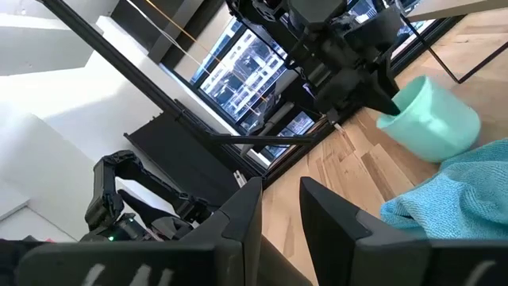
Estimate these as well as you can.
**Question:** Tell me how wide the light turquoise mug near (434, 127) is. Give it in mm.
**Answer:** approx. 111 millimeters

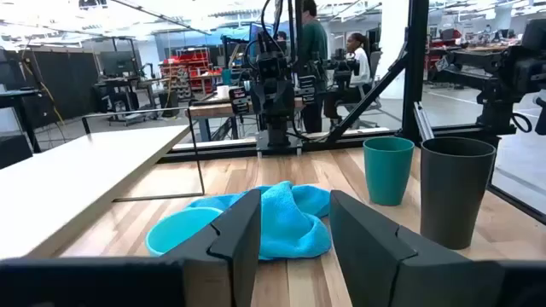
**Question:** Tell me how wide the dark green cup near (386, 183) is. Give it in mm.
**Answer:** approx. 67 millimeters

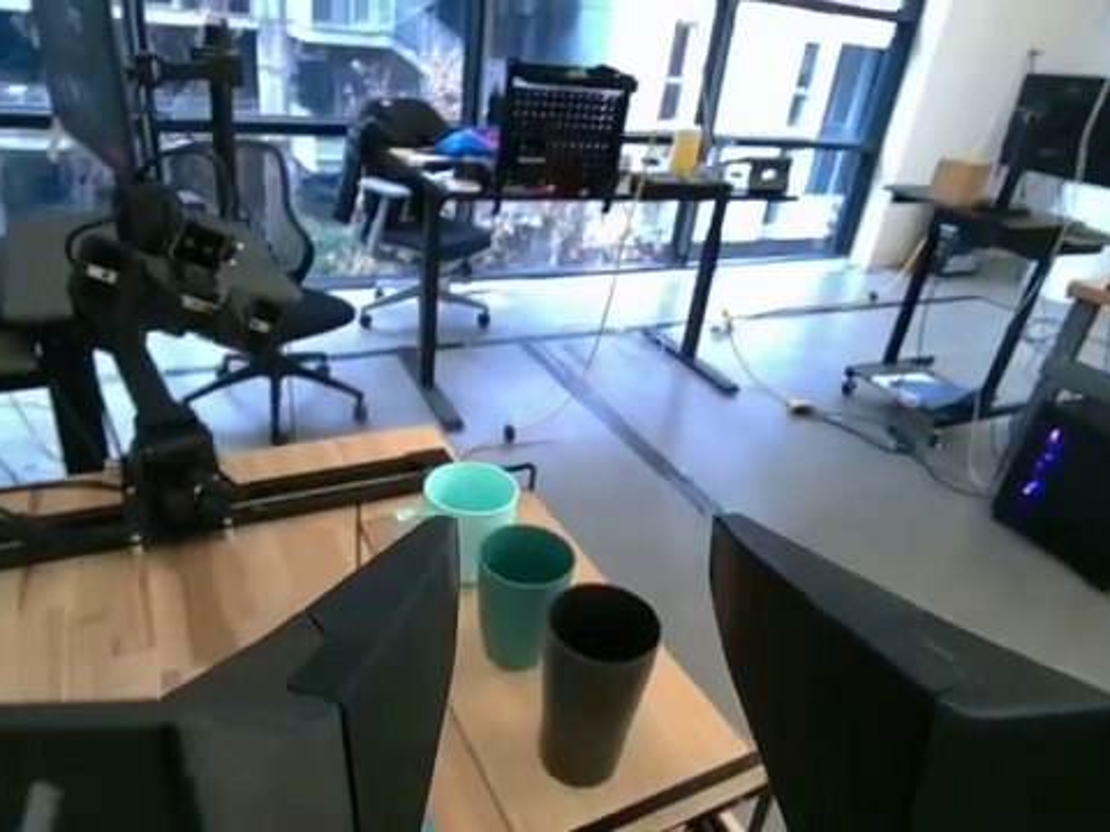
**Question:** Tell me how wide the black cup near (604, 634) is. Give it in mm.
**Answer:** approx. 65 millimeters

